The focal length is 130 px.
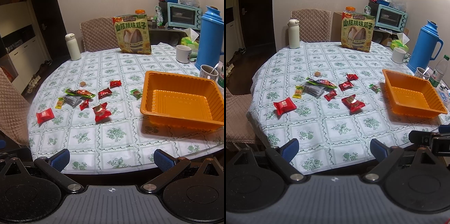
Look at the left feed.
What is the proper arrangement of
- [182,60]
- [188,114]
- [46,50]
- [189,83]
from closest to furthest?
[188,114]
[189,83]
[182,60]
[46,50]

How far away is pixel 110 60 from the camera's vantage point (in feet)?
2.25

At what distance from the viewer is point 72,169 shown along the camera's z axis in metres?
0.30

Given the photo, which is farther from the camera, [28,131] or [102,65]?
[102,65]

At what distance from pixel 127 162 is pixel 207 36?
0.62 meters

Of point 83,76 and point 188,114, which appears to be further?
point 83,76

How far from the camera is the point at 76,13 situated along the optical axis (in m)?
1.17

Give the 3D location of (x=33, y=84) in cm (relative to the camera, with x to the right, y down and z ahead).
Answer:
(-155.2, -57.2, 217.7)

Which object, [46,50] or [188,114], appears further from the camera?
[46,50]

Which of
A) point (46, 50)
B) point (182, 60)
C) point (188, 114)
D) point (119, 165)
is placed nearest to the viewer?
point (119, 165)

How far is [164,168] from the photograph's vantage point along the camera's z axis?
0.10 meters

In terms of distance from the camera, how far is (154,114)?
298 mm

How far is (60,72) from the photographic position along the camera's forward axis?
694 mm

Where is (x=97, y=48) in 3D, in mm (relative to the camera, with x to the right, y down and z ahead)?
(-159, -723, 1329)

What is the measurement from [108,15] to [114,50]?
2.768 ft

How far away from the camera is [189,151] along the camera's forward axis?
0.923 feet

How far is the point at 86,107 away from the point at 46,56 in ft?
10.80

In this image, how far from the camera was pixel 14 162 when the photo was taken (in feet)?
0.22

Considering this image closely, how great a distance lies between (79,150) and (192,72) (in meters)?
0.59

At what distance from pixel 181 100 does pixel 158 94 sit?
85 mm

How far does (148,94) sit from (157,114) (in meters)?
0.10

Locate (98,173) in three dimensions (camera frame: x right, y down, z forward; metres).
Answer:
(-0.033, 0.152, 0.292)

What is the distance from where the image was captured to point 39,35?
242.7 centimetres
